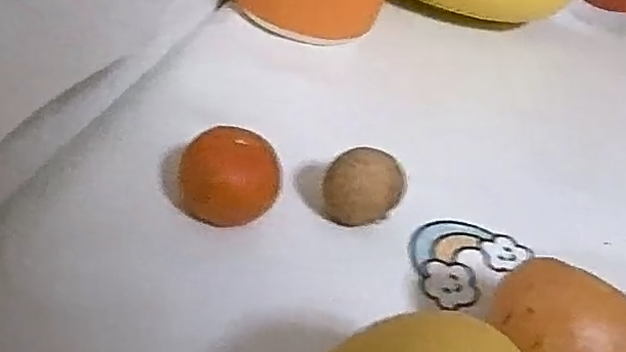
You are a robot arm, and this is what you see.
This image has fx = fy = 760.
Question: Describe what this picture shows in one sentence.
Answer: Two small round objects, one orange and one tan, sit on a white surface printed with a rainbow and smiling clouds, with other orange and yellow objects partly visible around the edges.

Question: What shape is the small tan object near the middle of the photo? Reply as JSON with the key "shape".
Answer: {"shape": "round"}

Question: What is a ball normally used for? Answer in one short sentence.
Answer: A ball is normally used for playing games.

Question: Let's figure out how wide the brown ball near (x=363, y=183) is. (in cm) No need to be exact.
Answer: 3

